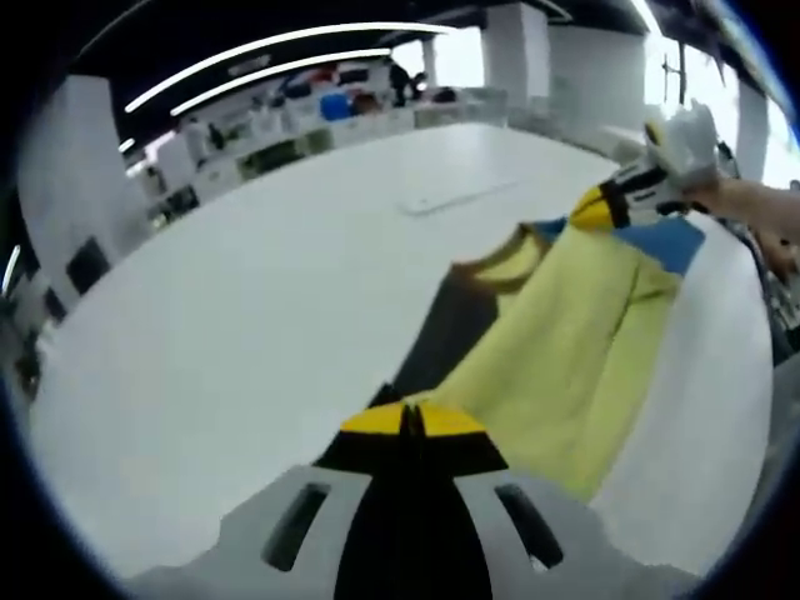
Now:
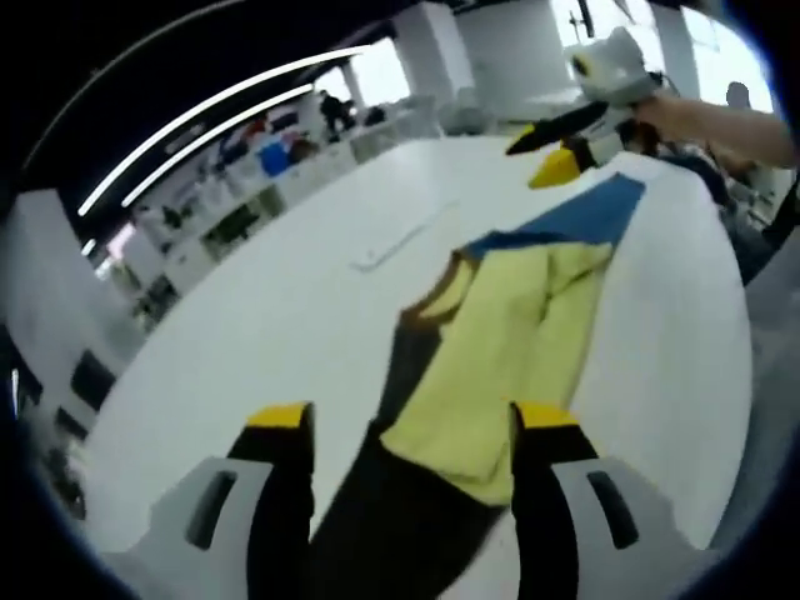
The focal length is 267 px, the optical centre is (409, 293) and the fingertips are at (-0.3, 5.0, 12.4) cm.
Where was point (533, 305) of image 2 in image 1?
[613, 306]
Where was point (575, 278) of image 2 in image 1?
[648, 294]
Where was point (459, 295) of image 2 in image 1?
[524, 269]
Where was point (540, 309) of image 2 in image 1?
[619, 312]
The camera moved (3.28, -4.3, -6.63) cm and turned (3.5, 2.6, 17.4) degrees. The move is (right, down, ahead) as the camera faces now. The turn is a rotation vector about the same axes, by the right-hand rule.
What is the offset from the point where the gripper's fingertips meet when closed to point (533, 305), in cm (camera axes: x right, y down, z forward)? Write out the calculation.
In image 1: (613, 306)
Lens distortion: too large to triangulate
Depth by eye ≈ 26.6 cm
Right of the camera ≈ 13.4 cm
Down from the camera ≈ 1.4 cm
From the fingertips = (right, down, depth) − fingertips = (13.4, 1.4, 26.6) − (-0.3, 5.0, 12.4) = (13.7, -3.6, 14.2) cm
If I closed now, would that point be between the fingertips? no
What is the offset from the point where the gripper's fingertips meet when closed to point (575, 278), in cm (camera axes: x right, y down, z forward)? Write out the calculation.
In image 1: (648, 294)
Lens distortion: too large to triangulate
Depth by eye ≈ 27.0 cm
Right of the camera ≈ 19.7 cm
Down from the camera ≈ -1.8 cm
From the fingertips = (right, down, depth) − fingertips = (19.7, -1.8, 27.0) − (-0.3, 5.0, 12.4) = (20.0, -6.8, 14.6) cm
If I closed now, would that point be between the fingertips? no
